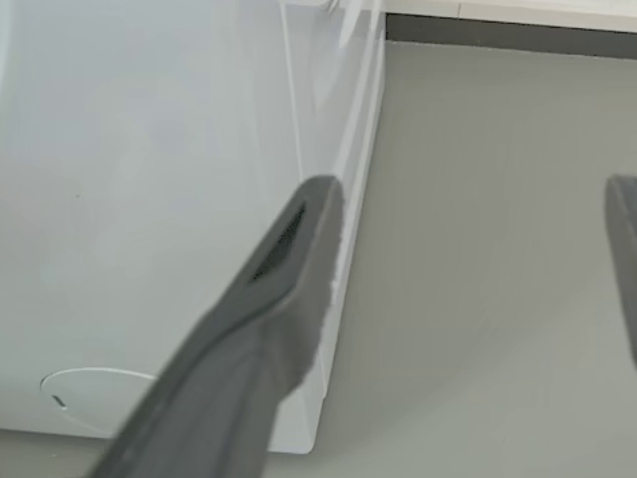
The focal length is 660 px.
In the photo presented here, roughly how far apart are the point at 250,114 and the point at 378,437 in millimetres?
348

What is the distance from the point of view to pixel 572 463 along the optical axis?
507mm

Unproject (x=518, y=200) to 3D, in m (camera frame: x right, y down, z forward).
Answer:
(0.214, -0.040, 0.693)

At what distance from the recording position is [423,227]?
68.2 cm

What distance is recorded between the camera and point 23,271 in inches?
14.95

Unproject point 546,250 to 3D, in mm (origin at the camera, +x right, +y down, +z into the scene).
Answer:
(228, 13, 644)

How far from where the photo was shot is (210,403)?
0.256 feet

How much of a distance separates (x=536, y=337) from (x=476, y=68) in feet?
1.38

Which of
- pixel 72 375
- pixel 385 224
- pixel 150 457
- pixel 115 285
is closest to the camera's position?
pixel 150 457

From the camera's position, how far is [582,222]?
662 mm

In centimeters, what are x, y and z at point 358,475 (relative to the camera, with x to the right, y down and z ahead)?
(3.2, 17.7, 52.7)

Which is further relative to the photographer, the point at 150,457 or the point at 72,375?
the point at 72,375

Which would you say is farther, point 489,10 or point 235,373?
point 489,10

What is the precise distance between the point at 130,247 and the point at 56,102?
0.09 metres

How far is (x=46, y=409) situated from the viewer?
51.1cm

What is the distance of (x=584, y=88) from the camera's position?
804 millimetres

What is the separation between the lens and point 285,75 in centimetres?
31.2

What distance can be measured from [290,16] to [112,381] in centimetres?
26.8

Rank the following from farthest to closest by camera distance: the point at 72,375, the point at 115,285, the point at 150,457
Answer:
the point at 72,375 > the point at 115,285 > the point at 150,457

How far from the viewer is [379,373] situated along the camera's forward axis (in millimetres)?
581

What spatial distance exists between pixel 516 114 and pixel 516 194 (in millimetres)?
139

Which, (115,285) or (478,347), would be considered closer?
(115,285)

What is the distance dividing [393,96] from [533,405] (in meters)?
0.44
